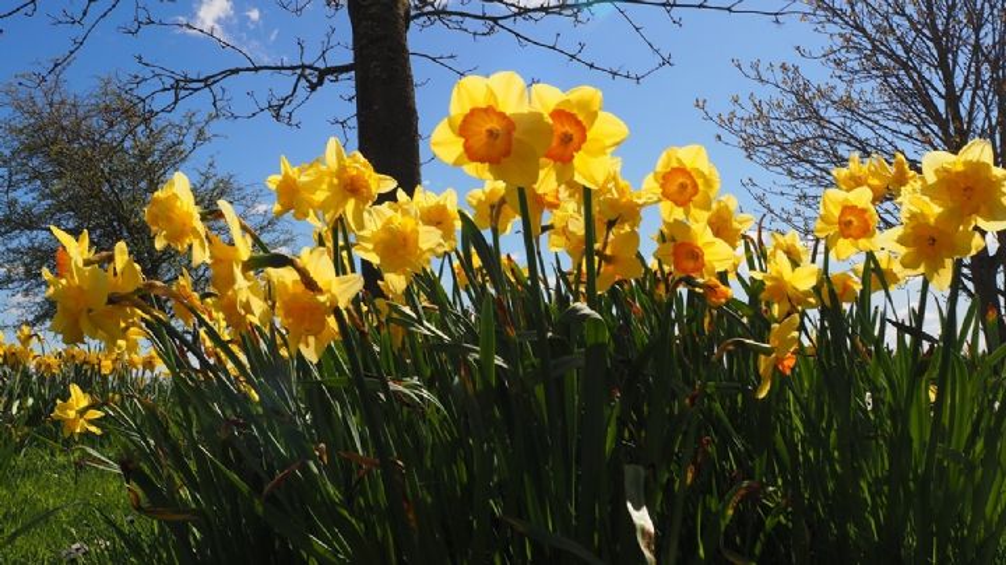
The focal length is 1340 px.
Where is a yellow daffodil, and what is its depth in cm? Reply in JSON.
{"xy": [493, 130], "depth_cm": 99.2}
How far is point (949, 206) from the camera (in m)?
1.218
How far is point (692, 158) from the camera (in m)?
1.203
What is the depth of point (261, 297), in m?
1.099
